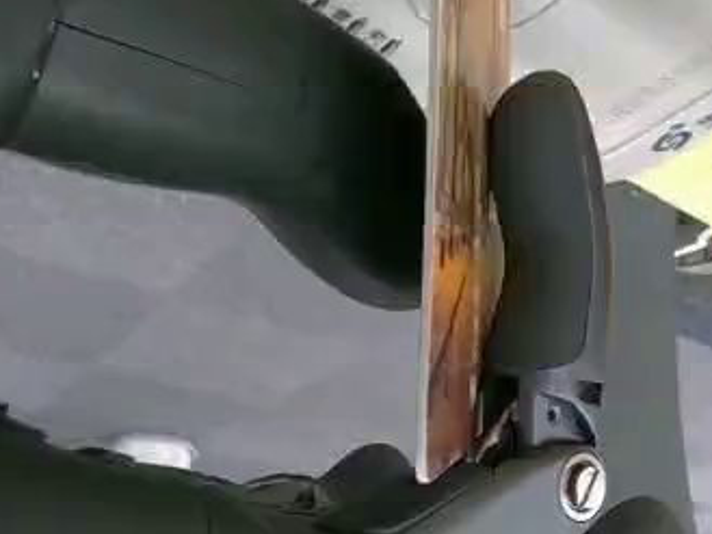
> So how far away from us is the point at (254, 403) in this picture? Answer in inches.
106.5
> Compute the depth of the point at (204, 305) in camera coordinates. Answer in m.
2.143
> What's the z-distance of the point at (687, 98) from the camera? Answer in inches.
7.2
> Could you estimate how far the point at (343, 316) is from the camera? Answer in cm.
216.0
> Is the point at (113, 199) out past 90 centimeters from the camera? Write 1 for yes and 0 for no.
1
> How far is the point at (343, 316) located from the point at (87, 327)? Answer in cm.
60.1
